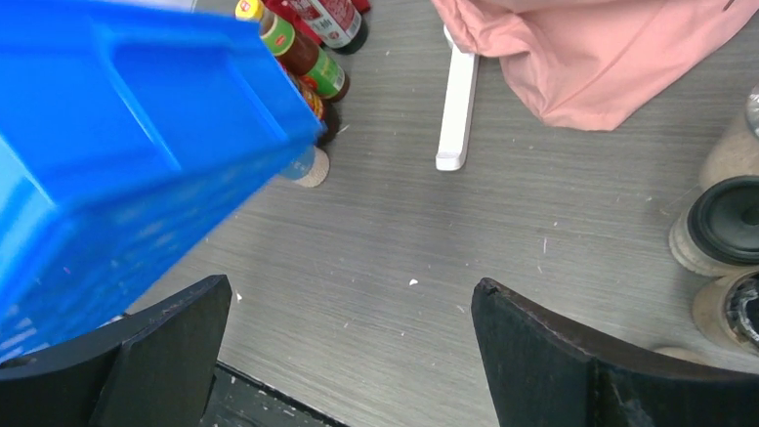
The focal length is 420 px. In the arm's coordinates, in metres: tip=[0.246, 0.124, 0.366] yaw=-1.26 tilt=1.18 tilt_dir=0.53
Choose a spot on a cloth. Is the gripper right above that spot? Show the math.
Cloth: at (594, 48)
Where the gripper would land: (507, 320)
Gap right in the picture ~ 0.117 m
Gap up in the picture ~ 0.277 m
Picture right, in the arm's axes = (cos(yaw), sin(yaw)) = (cos(-1.26), sin(-1.26)) = (0.306, -0.952)
Picture up, in the arm's axes = (-sin(yaw), cos(yaw)) = (0.952, 0.306)
Move = gap right * picture right + gap up * picture up = 0.117 * (0.306, -0.952) + 0.277 * (0.952, 0.306) = (0.300, -0.027) m
Goal = tip + move = (0.246, 0.124) + (0.300, -0.027) = (0.546, 0.097) m
Distance to move = sqrt(0.300**2 + (-0.027)**2) = 0.301 m
Lined up (within 0.02 m)? 0.301 >= 0.02, so no
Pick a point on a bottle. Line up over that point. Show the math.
Bottle: at (301, 56)
Where the gripper would land: (507, 320)
Gap right in the picture ~ -0.200 m
Gap up in the picture ~ 0.322 m
Picture right, in the arm's axes = (cos(yaw), sin(yaw)) = (cos(-1.26), sin(-1.26)) = (0.306, -0.952)
Picture up, in the arm's axes = (-sin(yaw), cos(yaw)) = (0.952, 0.306)
Move = gap right * picture right + gap up * picture up = -0.200 * (0.306, -0.952) + 0.322 * (0.952, 0.306) = (0.245, 0.289) m
Goal = tip + move = (0.246, 0.124) + (0.245, 0.289) = (0.491, 0.413) m
Distance to move = sqrt(0.245**2 + 0.289**2) = 0.379 m
Already lined up (within 0.02 m)? 0.379 >= 0.02, so no
